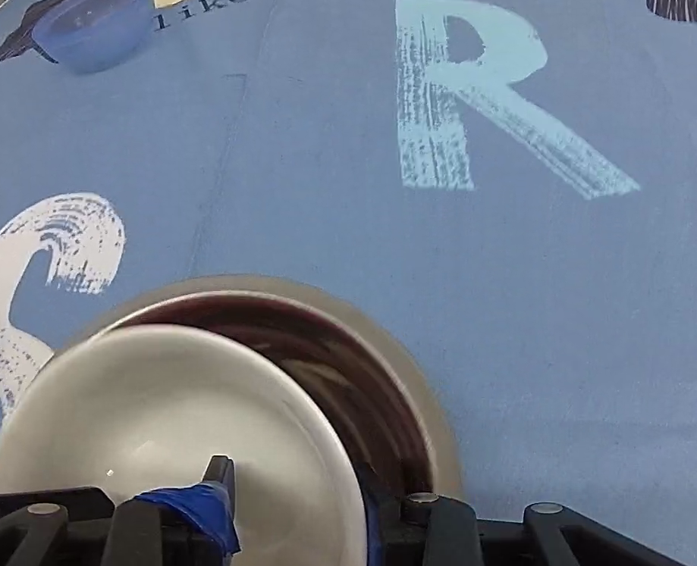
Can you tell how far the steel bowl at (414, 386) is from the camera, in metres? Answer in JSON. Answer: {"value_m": 0.152}
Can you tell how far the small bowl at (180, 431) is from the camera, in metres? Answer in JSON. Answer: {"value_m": 0.147}
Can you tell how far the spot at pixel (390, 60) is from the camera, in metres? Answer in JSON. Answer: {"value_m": 0.328}
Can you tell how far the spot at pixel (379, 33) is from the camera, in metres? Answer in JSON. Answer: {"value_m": 0.350}
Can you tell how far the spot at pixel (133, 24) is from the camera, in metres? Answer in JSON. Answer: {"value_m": 0.367}
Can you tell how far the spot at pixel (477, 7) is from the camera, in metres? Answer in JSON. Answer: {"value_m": 0.363}
